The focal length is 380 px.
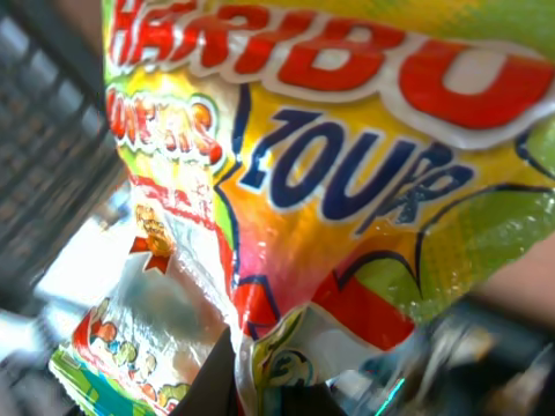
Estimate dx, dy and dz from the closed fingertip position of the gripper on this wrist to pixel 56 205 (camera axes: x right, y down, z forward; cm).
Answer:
(-24.5, -3.8, 31.5)

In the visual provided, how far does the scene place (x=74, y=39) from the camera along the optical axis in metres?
0.38

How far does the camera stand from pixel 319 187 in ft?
0.22

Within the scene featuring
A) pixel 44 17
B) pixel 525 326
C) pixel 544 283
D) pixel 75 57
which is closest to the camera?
pixel 544 283

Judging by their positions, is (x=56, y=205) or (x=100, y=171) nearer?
(x=56, y=205)

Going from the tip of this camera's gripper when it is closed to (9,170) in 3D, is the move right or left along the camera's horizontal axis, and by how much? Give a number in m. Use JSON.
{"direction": "left", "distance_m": 0.266}

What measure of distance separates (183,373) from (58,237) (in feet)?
1.31

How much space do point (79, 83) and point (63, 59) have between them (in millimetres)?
28

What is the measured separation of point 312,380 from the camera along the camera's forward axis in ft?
0.21

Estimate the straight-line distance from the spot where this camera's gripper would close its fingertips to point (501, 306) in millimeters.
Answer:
290

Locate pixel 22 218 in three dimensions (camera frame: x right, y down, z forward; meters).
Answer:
(-0.271, 0.012, 0.384)

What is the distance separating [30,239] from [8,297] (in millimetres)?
65

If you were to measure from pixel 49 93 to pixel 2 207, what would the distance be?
0.415 ft

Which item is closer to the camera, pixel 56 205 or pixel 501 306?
pixel 501 306

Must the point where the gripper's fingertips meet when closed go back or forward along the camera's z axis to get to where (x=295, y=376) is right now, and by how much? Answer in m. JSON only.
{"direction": "back", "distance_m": 0.028}

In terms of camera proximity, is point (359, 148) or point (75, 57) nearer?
point (359, 148)

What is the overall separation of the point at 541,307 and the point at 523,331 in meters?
0.04

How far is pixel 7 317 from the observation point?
15.30 inches

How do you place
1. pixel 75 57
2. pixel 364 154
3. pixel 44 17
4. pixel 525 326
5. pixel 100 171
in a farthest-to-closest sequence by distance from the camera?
pixel 100 171
pixel 75 57
pixel 44 17
pixel 525 326
pixel 364 154

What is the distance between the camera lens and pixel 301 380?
0.215ft

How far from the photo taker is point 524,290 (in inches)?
10.93

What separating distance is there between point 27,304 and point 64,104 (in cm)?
22.5

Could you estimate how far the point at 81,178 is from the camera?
1.399ft

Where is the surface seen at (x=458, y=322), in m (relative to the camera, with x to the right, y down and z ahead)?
(0.156, 0.100, 0.330)

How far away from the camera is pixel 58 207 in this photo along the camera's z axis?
413mm

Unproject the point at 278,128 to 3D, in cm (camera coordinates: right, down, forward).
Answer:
(0.0, -1.5, 7.0)

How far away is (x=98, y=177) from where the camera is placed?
0.45m
